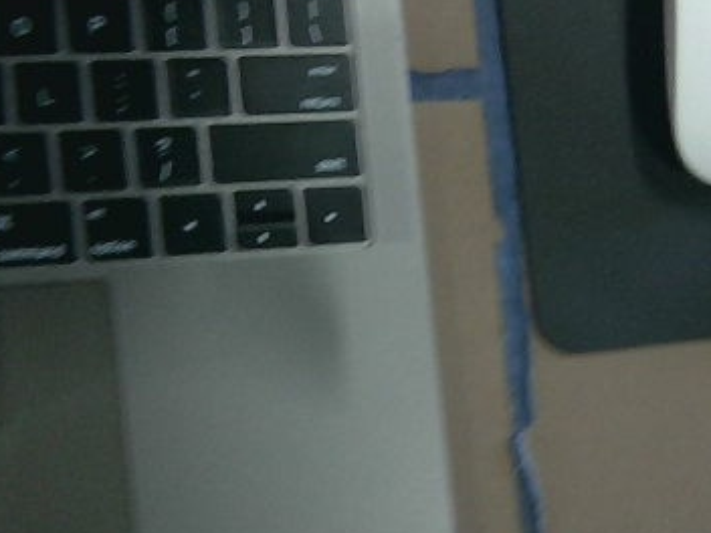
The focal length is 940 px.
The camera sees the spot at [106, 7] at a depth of 253 mm.
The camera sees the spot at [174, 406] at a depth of 258 mm.
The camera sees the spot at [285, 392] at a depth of 261 mm.
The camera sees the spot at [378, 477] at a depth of 263 mm.
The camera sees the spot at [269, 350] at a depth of 261 mm.
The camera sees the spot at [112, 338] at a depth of 256 mm.
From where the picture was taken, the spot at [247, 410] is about 260 mm away.
